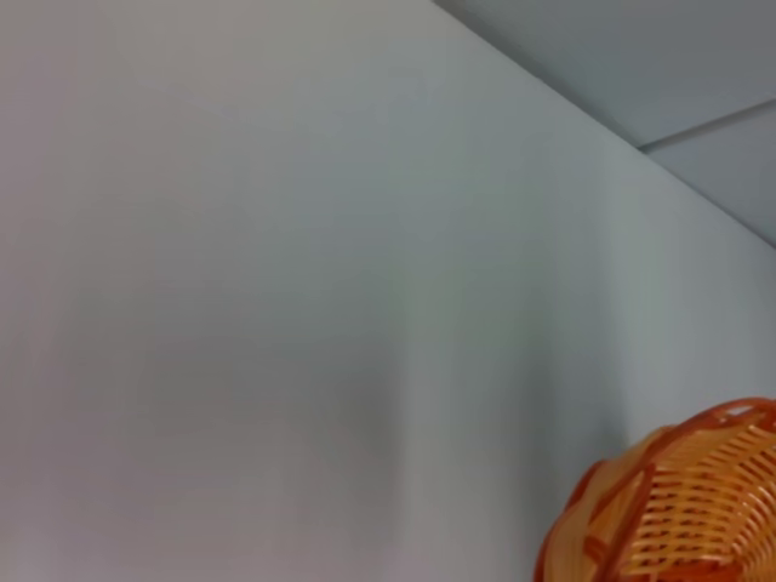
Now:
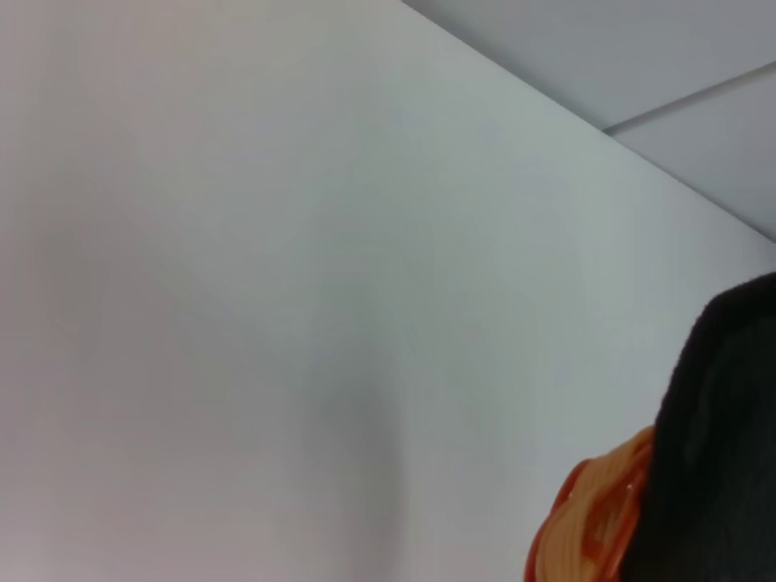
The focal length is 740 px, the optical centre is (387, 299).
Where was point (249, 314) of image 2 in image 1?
[311, 309]
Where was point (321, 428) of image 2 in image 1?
[373, 420]
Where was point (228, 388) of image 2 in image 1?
[291, 377]
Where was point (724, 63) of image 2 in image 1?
[759, 88]
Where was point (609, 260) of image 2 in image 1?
[641, 273]
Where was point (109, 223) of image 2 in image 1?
[191, 218]
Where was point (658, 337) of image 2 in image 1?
[686, 350]
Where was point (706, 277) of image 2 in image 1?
[732, 294]
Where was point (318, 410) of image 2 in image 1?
[370, 402]
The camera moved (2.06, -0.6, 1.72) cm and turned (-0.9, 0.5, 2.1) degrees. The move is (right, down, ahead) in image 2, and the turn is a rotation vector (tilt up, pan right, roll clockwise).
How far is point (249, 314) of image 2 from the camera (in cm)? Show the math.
Same point in image 1: (311, 309)
Lens distortion: small
Corrected for the turn = (311, 309) rotated by (0.9, -0.5, -2.1) degrees = (305, 300)
Parallax in x = 305 - 249 = 56 px
Pixels from centre = 305 - 387 = -82 px
Depth = (focal length * move right - pixels from centre * move ahead) / parallax = (740 * 2.06 - (-82) * 1.72) / 56 = (1524.4 - (-141.04)) / 56 = 1665.44 / 56 = 29.7 cm
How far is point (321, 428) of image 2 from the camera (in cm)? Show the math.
Same point in image 1: (373, 420)
Lens distortion: small
Corrected for the turn = (373, 420) rotated by (0.9, -0.5, -2.1) degrees = (371, 409)
Parallax in x = 371 - 321 = 50 px
Pixels from centre = 371 - 387 = -16 px
Depth = (focal length * move right - pixels from centre * move ahead) / parallax = (740 * 2.06 - (-16) * 1.72) / 50 = (1524.4 - (-27.52)) / 50 = 1551.92 / 50 = 31.0 cm
